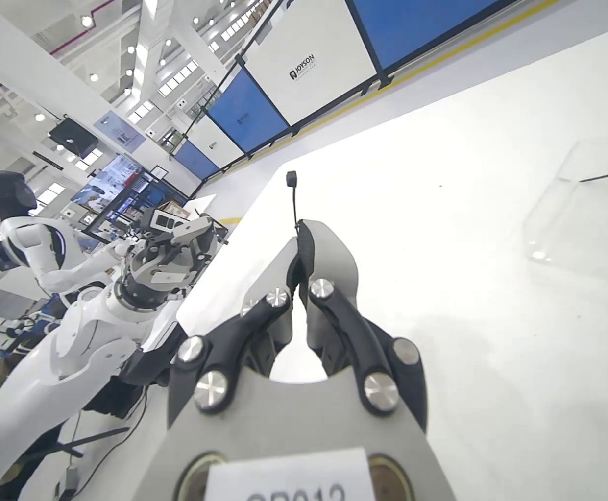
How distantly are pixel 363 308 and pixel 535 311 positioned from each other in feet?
0.467

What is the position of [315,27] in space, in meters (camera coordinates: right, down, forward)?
(0.110, -2.058, 1.921)

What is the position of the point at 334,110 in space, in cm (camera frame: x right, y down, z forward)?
(36.5, -162.0, 246.6)

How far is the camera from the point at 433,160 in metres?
0.316

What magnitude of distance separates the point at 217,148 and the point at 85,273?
362.7 centimetres

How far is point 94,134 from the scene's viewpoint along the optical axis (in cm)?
387.7

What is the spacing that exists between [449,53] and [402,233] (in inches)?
85.22

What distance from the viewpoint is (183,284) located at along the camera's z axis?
12.38 inches

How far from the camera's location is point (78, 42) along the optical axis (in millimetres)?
3785

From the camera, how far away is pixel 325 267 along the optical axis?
0.096 metres

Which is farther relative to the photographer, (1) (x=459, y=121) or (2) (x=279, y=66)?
(2) (x=279, y=66)

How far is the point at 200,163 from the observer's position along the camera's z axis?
189.87 inches

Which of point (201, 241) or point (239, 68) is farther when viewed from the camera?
point (239, 68)

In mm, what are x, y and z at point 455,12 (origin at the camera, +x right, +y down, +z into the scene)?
(1094, -1712, 1492)

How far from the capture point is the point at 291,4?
185.0 centimetres

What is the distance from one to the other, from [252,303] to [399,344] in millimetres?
52

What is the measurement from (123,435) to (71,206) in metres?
4.544

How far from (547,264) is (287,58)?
2966mm

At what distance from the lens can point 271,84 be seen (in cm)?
259.6

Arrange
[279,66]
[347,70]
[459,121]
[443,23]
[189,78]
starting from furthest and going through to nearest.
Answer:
[189,78], [279,66], [347,70], [443,23], [459,121]

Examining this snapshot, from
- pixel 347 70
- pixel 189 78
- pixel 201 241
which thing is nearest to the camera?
pixel 201 241

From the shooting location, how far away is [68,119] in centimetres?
363.1
